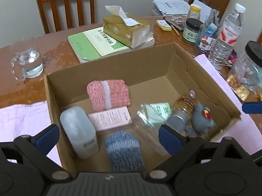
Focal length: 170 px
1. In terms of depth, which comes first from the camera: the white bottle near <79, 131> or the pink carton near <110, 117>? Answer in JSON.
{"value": "white bottle"}
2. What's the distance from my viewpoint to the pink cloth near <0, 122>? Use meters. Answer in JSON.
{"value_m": 0.323}
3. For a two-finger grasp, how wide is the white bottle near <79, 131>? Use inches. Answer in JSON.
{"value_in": 1.7}
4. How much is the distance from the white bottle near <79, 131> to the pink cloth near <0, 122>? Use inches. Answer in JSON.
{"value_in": 9.0}
